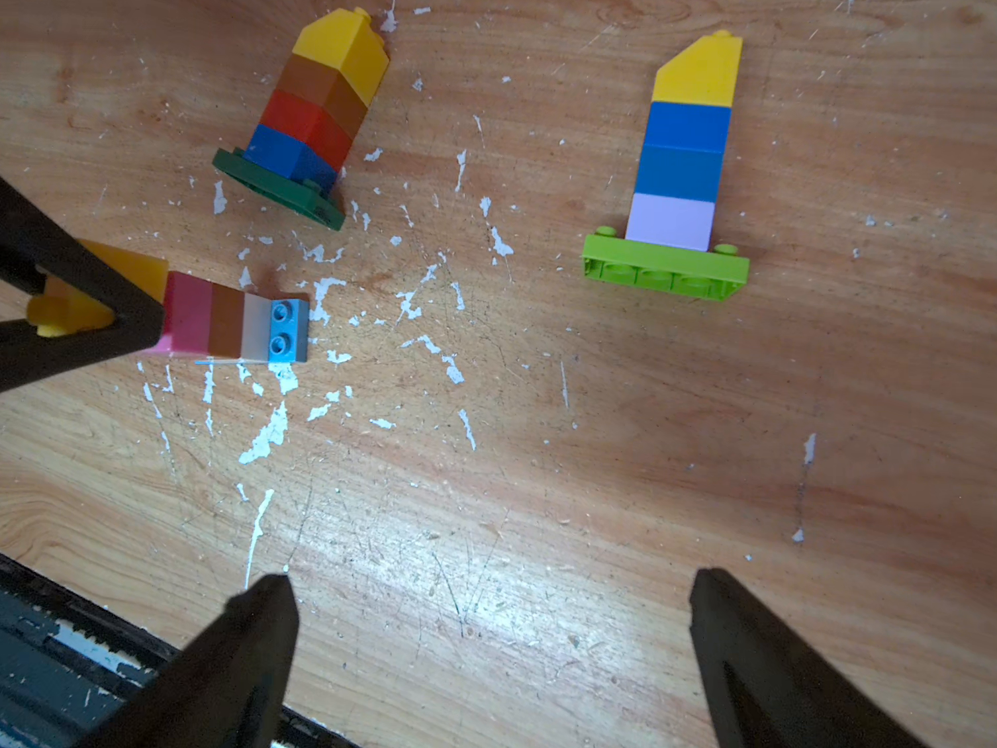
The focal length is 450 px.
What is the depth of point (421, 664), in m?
0.210
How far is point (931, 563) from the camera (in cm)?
17.5
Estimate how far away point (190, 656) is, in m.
0.071
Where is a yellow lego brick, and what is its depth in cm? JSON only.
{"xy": [698, 77], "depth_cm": 18.7}
